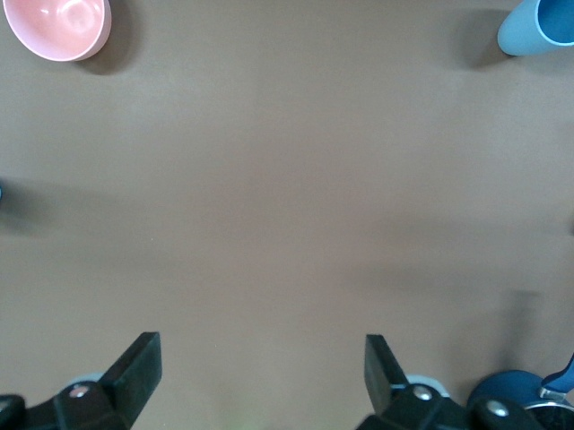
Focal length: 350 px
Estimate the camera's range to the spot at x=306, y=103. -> approx. 51.8cm
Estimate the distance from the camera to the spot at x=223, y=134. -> approx. 53.5cm
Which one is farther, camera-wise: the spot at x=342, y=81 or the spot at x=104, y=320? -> the spot at x=104, y=320
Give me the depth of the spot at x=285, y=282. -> approx. 58.8cm
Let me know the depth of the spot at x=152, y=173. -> approx. 55.5cm
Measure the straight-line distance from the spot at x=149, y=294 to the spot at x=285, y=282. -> approx. 24.1cm
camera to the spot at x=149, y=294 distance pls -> approx. 60.7cm
